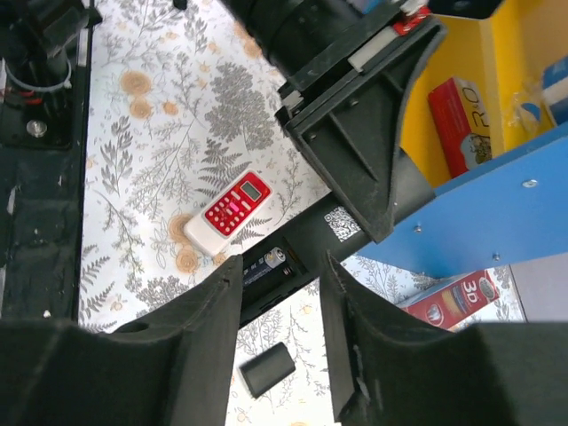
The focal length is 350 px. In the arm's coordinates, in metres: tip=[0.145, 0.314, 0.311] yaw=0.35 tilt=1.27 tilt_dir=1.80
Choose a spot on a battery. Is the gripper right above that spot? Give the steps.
Battery: pixel (275, 257)
Going straight down, the gripper lands at: (185, 319)
Gap right in the image: about 0.019 m
Gap up in the image: about 0.017 m
Image right, in the arm's axes = (cos(yaw), sin(yaw)) = (cos(0.35), sin(0.35)) = (0.939, 0.343)
Image up, in the arm's axes = (-sin(yaw), cos(yaw)) = (-0.343, 0.939)
Move = gap right * image right + gap up * image up = 0.019 * (0.939, 0.343) + 0.017 * (-0.343, 0.939) = (0.012, 0.022) m
New position = tip + move = (0.145, 0.314) + (0.012, 0.022) = (0.157, 0.336) m
Distance to move = sqrt(0.012^2 + 0.022^2) = 0.025 m
Lined up (within 0.02 m)? 0.025 >= 0.02, so no
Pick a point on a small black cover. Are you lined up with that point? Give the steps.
Small black cover: pixel (272, 366)
Going straight down, the gripper lands at: (185, 319)
Gap right in the image: about 0.108 m
Gap up in the image: about -0.051 m
Image right, in the arm's axes = (cos(yaw), sin(yaw)) = (cos(0.35), sin(0.35)) = (0.939, 0.343)
Image up, in the arm's axes = (-sin(yaw), cos(yaw)) = (-0.343, 0.939)
Move = gap right * image right + gap up * image up = 0.108 * (0.939, 0.343) + (-0.051) * (-0.343, 0.939) = (0.119, -0.011) m
New position = tip + move = (0.145, 0.314) + (0.119, -0.011) = (0.264, 0.303) m
Distance to move = sqrt(0.119^2 + (-0.011)^2) = 0.120 m
Lined up (within 0.02 m)? 0.120 >= 0.02, so no
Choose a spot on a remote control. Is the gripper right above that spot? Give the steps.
Remote control: pixel (211, 230)
Going straight down, the gripper lands at: (185, 319)
Gap right in the image: about 0.018 m
Gap up in the image: about 0.105 m
Image right, in the arm's axes = (cos(yaw), sin(yaw)) = (cos(0.35), sin(0.35)) = (0.939, 0.343)
Image up, in the arm's axes = (-sin(yaw), cos(yaw)) = (-0.343, 0.939)
Move = gap right * image right + gap up * image up = 0.018 * (0.939, 0.343) + 0.105 * (-0.343, 0.939) = (-0.019, 0.105) m
New position = tip + move = (0.145, 0.314) + (-0.019, 0.105) = (0.126, 0.419) m
Distance to move = sqrt((-0.019)^2 + 0.105^2) = 0.107 m
Lined up (within 0.02 m)? 0.107 >= 0.02, so no
